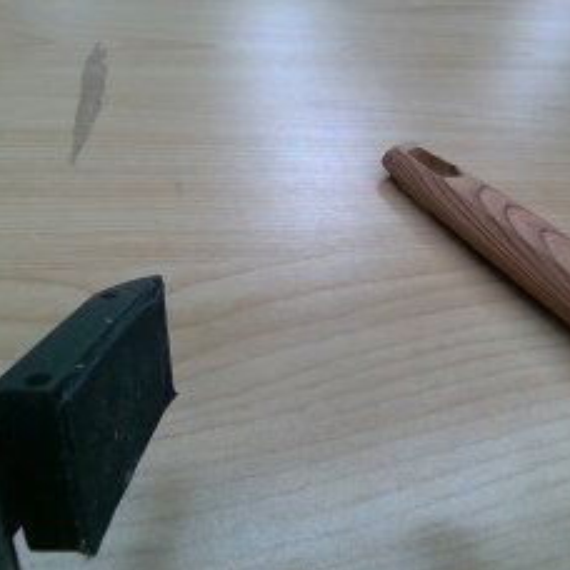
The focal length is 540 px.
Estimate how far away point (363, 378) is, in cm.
14.1
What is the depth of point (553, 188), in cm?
21.3
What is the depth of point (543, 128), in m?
0.245
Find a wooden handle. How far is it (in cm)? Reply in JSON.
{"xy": [561, 273], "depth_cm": 15.6}
